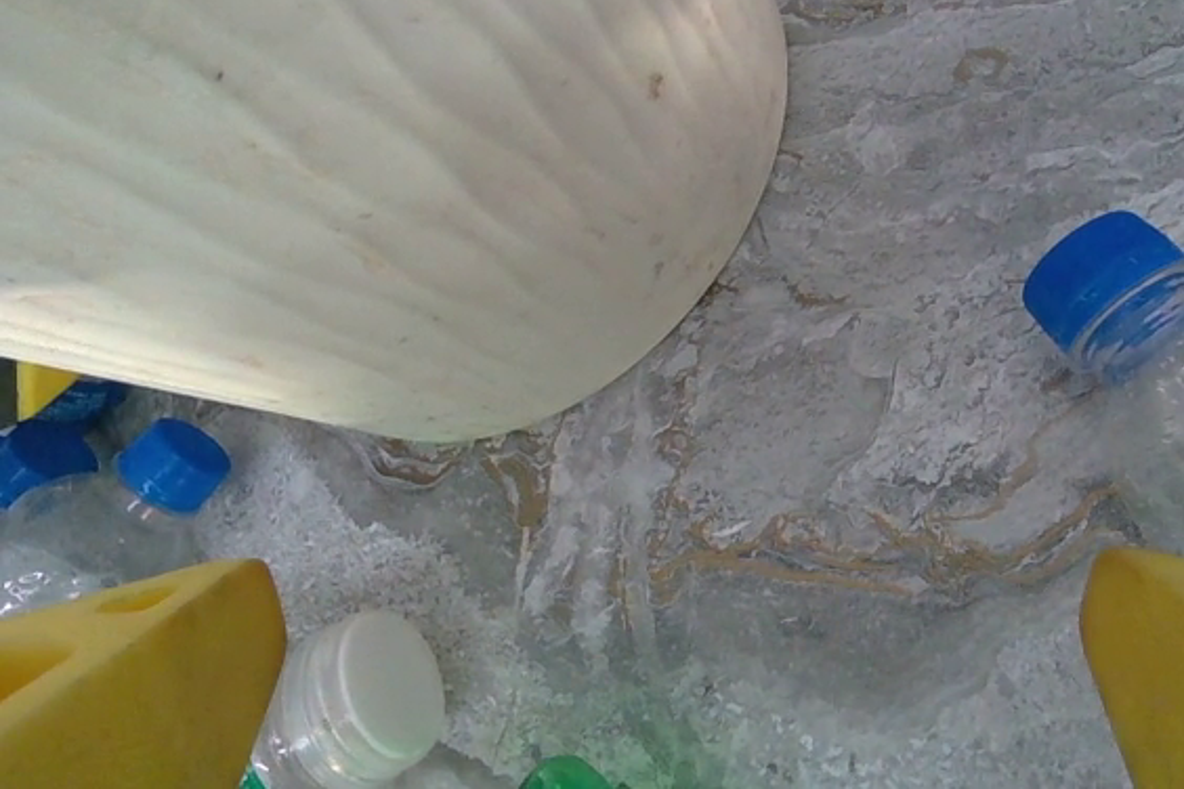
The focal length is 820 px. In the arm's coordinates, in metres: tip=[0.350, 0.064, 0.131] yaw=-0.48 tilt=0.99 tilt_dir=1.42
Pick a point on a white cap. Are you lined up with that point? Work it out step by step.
White cap: pixel (368, 695)
Going straight down, the gripper lands at: (901, 644)
Offset right in the picture: about -0.119 m
Offset up in the picture: about -0.009 m
Picture right, in the arm's axes = (cos(yaw), sin(yaw)) = (cos(-0.48), sin(-0.48)) = (0.887, -0.462)
Picture up, in the arm's axes = (-sin(yaw), cos(yaw)) = (0.462, 0.887)
Move = offset right * picture right + offset up * picture up = -0.119 * (0.887, -0.462) + (-0.009) * (0.462, 0.887) = (-0.110, 0.047) m
Goal = tip + move = (0.350, 0.064) + (-0.110, 0.047) = (0.240, 0.111) m
Distance to move = sqrt((-0.110)^2 + 0.047^2) = 0.120 m
Lined up (within 0.02 m)? 0.120 >= 0.02, so no
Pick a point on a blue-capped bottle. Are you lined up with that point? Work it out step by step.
Blue-capped bottle: pixel (1113, 290)
Going straight down, the gripper lands at: (901, 644)
Offset right in the picture: about 0.057 m
Offset up in the picture: about 0.059 m
Picture right, in the arm's axes = (cos(yaw), sin(yaw)) = (cos(-0.48), sin(-0.48)) = (0.887, -0.462)
Picture up, in the arm's axes = (-sin(yaw), cos(yaw)) = (0.462, 0.887)
Move = offset right * picture right + offset up * picture up = 0.057 * (0.887, -0.462) + 0.059 * (0.462, 0.887) = (0.078, 0.026) m
Goal = tip + move = (0.350, 0.064) + (0.078, 0.026) = (0.428, 0.090) m
Distance to move = sqrt(0.078^2 + 0.026^2) = 0.082 m
Lined up (within 0.02 m)? 0.082 >= 0.02, so no
